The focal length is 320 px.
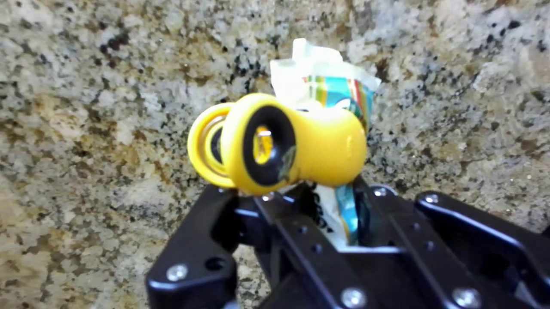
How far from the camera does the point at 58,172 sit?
0.237 m

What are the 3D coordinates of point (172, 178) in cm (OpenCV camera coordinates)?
(-7.8, 1.8, 23.6)

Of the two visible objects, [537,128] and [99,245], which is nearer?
[537,128]

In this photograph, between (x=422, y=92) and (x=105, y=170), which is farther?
(x=105, y=170)

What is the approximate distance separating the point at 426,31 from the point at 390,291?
6.73 inches

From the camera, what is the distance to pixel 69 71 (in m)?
0.209

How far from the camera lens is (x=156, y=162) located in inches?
9.13

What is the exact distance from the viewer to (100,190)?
0.241 meters

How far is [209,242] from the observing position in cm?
9.6

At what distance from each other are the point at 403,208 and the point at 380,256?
0.030 metres

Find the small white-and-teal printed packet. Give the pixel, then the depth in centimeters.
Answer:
[337, 92], 13.8 centimeters

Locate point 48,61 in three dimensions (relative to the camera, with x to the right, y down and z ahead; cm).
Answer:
(-15.0, -6.1, 20.6)

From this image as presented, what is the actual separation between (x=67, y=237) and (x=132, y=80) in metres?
0.149

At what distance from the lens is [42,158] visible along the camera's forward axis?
0.232 meters

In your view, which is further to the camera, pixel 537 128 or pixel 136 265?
pixel 136 265

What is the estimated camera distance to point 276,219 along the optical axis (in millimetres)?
110

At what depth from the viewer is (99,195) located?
0.797 feet

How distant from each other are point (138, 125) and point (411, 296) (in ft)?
0.661
